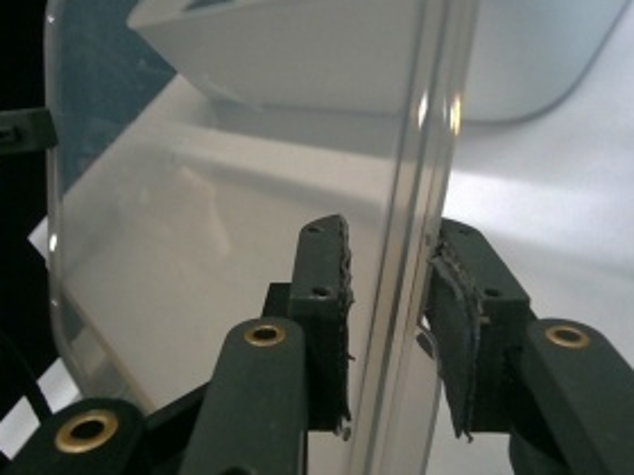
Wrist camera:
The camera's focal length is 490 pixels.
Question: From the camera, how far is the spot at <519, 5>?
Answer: 15.0 cm

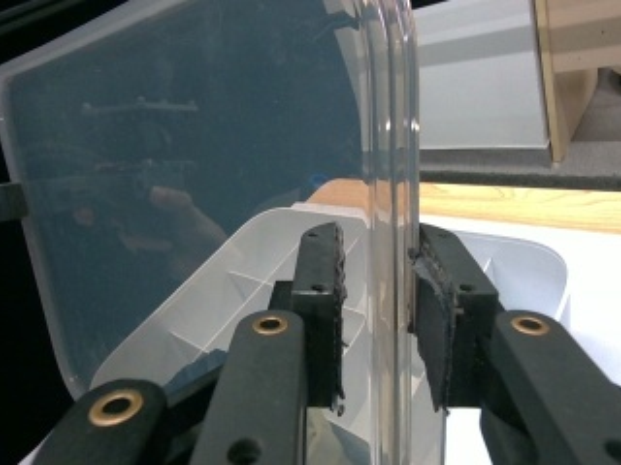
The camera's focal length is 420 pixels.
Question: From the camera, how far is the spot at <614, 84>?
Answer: 158.6 cm

